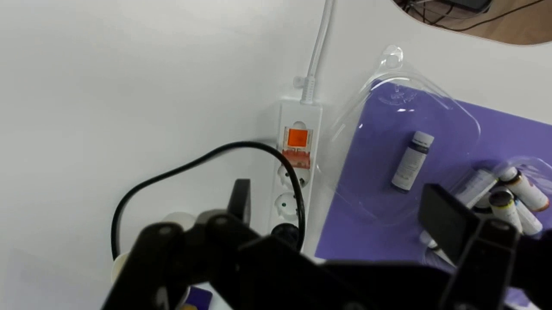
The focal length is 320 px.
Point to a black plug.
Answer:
[286,233]

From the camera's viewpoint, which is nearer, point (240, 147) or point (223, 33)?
point (223, 33)

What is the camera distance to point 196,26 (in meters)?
0.367

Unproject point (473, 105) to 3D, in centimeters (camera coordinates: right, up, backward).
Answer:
(23.4, 6.1, -38.0)

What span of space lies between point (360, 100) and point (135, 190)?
324 mm

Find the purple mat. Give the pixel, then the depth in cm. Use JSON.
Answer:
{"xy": [366, 241], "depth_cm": 44.9}

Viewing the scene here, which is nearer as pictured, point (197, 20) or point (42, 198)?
point (197, 20)

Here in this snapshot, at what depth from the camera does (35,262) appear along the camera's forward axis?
0.487 meters

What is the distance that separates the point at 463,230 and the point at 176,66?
352 millimetres

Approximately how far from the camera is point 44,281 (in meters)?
0.499

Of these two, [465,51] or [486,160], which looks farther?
[486,160]

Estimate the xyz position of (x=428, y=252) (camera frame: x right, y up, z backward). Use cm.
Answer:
(21.0, -13.5, -44.5)

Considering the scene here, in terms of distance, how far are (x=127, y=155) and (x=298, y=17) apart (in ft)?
0.919

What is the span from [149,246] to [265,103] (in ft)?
1.012

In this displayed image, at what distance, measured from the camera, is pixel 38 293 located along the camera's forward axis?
0.507 metres

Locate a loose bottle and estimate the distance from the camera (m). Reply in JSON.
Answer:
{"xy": [412, 161], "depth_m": 0.385}

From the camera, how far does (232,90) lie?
389mm

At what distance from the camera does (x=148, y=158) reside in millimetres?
422

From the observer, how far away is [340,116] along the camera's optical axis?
1.289 feet

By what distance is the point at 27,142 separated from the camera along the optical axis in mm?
424

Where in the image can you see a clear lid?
(401,77)
